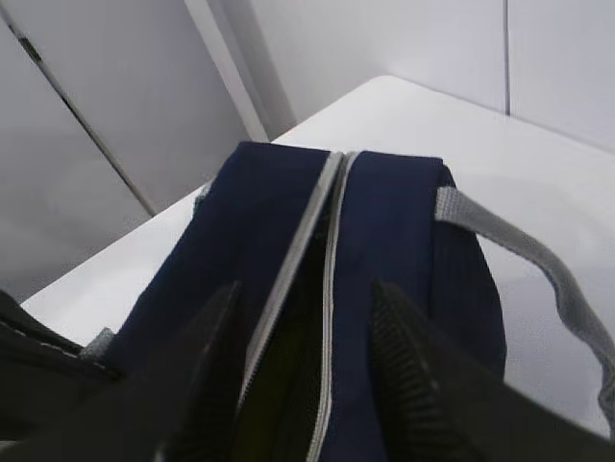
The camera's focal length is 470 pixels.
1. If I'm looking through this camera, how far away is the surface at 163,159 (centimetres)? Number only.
94.6
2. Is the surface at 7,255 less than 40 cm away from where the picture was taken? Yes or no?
no
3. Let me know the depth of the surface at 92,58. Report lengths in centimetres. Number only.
80.1
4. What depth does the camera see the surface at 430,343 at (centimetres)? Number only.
8.7
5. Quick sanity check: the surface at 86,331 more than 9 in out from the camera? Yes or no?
yes
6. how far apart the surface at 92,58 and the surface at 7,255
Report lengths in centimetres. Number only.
38.1
